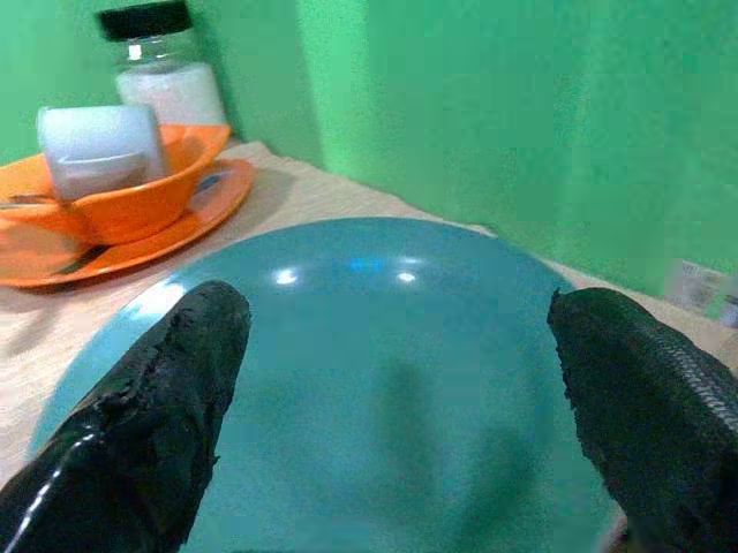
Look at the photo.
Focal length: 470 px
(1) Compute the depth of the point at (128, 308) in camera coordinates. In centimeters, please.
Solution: Close to 25.0 centimeters.
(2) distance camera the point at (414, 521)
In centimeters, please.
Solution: That's 15.5 centimeters.
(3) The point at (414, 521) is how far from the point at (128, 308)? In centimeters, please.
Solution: 18.4 centimeters
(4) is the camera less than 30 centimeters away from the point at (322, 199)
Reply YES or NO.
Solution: NO
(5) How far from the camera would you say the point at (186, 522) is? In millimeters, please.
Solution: Approximately 68 millimeters.
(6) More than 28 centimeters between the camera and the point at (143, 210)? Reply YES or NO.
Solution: YES
